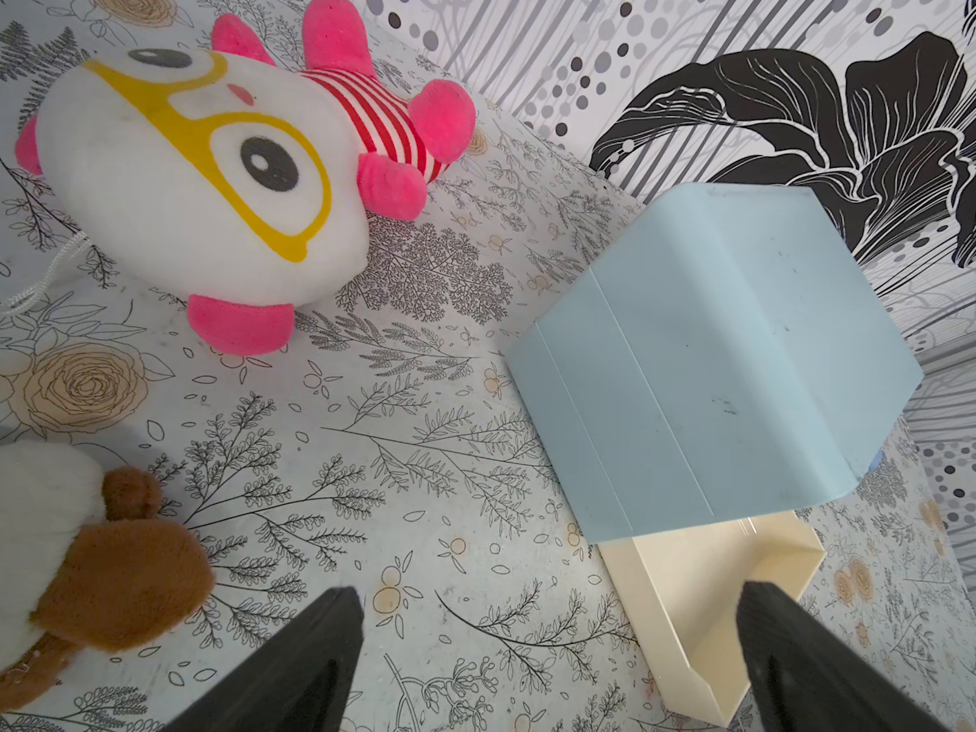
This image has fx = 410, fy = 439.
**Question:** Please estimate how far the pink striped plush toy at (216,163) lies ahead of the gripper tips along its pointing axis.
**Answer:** Roughly 12 centimetres.

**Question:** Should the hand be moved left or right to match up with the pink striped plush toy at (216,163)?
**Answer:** Left.

